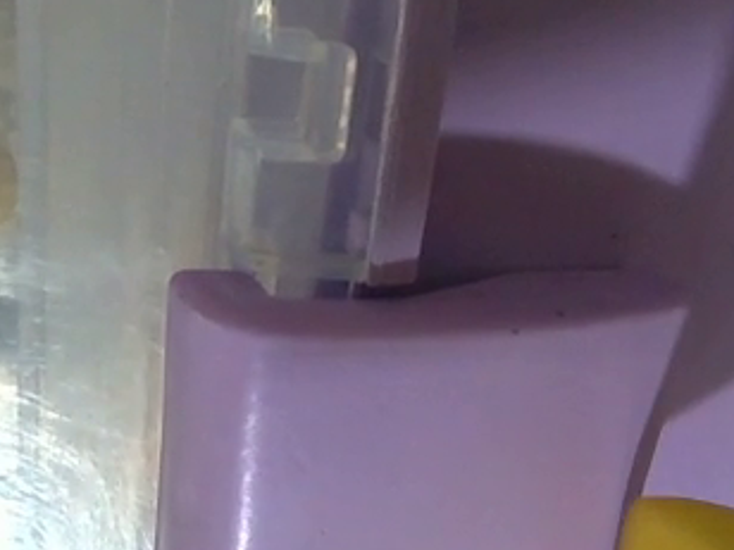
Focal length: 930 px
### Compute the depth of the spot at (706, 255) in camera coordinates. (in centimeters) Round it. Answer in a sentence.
Along the camera's viewing axis, the spot at (706, 255) is 10 cm out.

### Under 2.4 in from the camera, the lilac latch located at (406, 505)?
no

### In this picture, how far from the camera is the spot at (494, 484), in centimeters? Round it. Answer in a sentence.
The spot at (494, 484) has a depth from the camera of 9 cm.

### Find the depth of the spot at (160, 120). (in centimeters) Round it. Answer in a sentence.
From the viewpoint of this photo, the spot at (160, 120) is 8 cm away.

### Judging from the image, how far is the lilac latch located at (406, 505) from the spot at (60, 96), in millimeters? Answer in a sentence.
The distance of the lilac latch located at (406, 505) from the spot at (60, 96) is about 49 mm.

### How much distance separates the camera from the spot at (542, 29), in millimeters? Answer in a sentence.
The estimated depth of the spot at (542, 29) from the camera is 87 mm.

